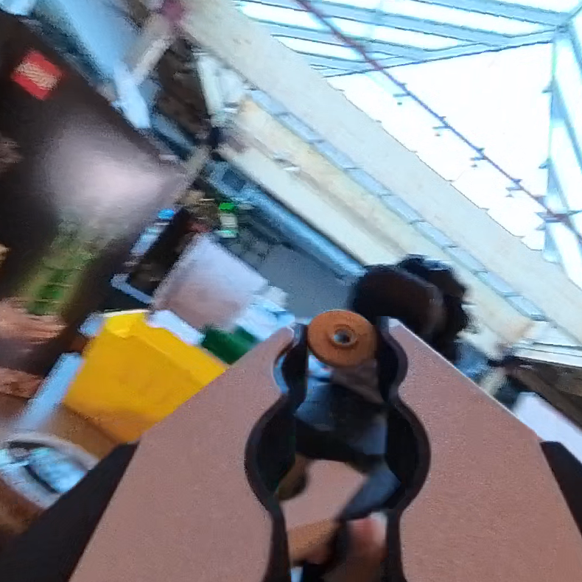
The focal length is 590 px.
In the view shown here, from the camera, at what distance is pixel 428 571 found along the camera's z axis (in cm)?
6.8

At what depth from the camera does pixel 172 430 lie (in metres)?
0.098

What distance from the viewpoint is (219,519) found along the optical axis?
0.079m

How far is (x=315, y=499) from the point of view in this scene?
10.07 inches
